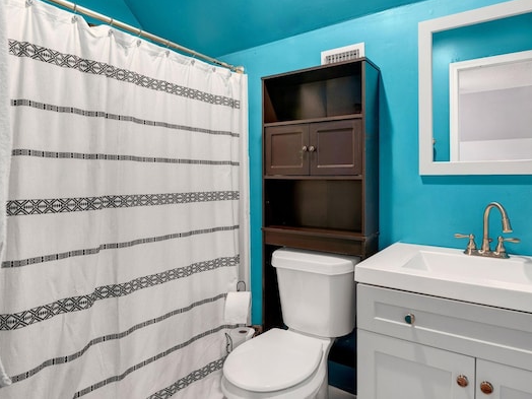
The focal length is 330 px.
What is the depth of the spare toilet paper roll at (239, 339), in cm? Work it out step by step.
Endpoints: (225, 350), (255, 329)
Actual span ≈ 21.5 cm
Span in the image = √((255 - 225)² + (350 - 329)²) = 37 px
Distance = focal length × actual span / span in the image = 330 × 21.5 / 37 = 191.8 cm
